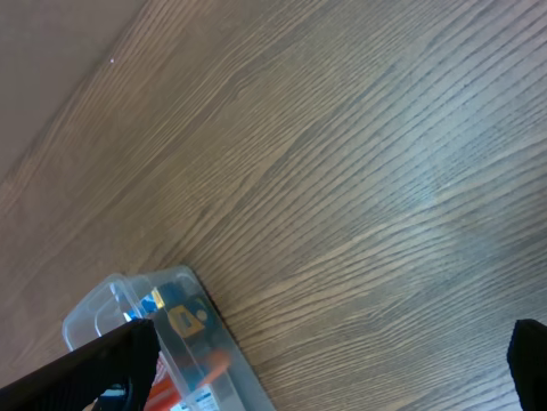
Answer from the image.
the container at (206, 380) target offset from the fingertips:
Left: 130 mm / down: 260 mm / forward: 204 mm
